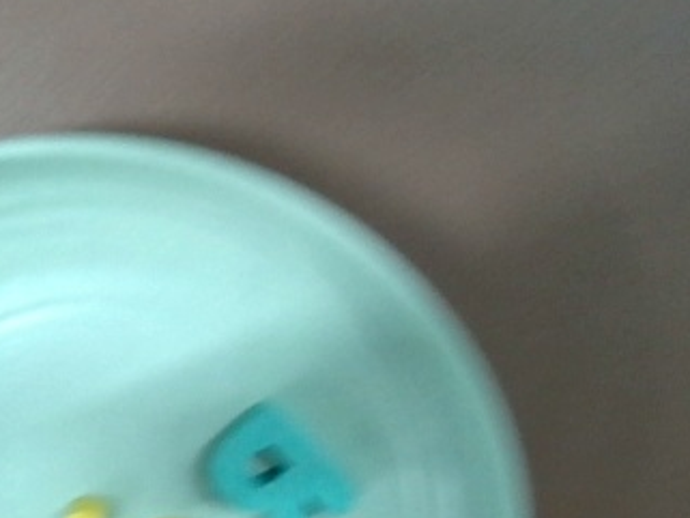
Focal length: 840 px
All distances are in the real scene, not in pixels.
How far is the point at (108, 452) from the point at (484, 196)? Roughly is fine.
11 cm
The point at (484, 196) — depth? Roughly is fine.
20 cm
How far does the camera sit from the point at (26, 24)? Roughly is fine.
18 cm
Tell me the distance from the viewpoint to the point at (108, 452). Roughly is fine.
20 cm
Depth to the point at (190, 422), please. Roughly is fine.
20 cm
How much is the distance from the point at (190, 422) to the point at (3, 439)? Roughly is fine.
5 cm
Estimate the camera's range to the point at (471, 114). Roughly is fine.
20 cm
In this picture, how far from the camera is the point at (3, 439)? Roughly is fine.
19 cm
